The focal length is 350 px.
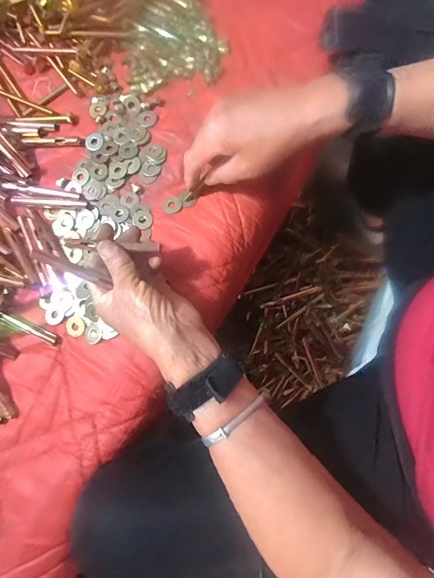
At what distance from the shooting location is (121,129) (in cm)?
41.8

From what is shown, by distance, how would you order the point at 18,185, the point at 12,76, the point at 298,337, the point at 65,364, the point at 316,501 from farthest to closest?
the point at 298,337 > the point at 12,76 > the point at 18,185 > the point at 65,364 > the point at 316,501

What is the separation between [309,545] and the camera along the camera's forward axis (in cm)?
24.9

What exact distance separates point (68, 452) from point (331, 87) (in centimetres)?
40.1

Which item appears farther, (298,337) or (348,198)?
(348,198)

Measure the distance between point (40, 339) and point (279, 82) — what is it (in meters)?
0.399

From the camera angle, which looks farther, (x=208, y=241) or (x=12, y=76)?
(x=12, y=76)

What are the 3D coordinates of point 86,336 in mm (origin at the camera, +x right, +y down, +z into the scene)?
(-135, 49, 366)

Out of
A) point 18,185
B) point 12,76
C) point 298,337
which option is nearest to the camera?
point 18,185

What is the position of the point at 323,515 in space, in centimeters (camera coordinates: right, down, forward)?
(7.7, 16.4, 25.5)

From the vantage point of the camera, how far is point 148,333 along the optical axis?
11.00 inches

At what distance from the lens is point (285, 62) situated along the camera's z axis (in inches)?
16.49

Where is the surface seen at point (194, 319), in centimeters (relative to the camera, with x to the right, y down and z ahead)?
(-1.9, 2.6, 30.1)

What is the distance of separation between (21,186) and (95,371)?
0.229 meters

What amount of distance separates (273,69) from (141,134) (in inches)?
6.93

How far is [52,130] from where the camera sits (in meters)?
0.426

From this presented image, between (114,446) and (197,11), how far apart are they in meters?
0.512

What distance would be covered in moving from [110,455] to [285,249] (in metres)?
0.456

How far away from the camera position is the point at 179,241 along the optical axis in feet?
1.244

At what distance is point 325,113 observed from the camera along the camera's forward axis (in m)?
0.279

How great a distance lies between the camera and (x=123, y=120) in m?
0.422

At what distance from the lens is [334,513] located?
26.0 cm

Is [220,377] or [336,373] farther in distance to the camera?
[336,373]
